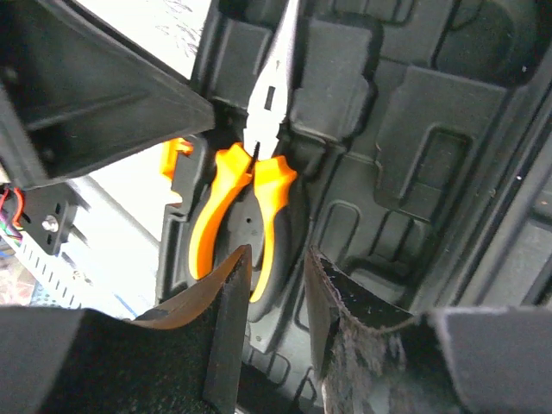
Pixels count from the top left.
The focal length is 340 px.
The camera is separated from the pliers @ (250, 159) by 164 mm.
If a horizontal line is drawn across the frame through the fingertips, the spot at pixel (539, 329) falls below it.
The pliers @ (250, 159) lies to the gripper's left.
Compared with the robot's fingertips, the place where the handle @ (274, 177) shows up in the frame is higher.
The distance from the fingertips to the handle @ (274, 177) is 36 mm.
